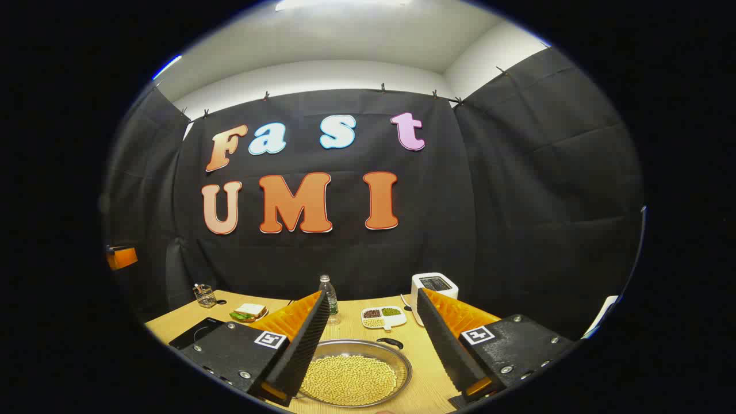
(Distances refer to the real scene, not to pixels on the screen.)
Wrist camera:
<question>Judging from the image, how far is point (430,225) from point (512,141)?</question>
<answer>The segment joining point (430,225) and point (512,141) has a length of 70.1 centimeters.</answer>
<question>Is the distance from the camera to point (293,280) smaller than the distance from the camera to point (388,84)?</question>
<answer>Yes</answer>
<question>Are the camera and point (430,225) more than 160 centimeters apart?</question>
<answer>No</answer>
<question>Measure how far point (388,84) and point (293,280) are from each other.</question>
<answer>A string stretched from point (388,84) to point (293,280) would measure 151.9 centimeters.</answer>
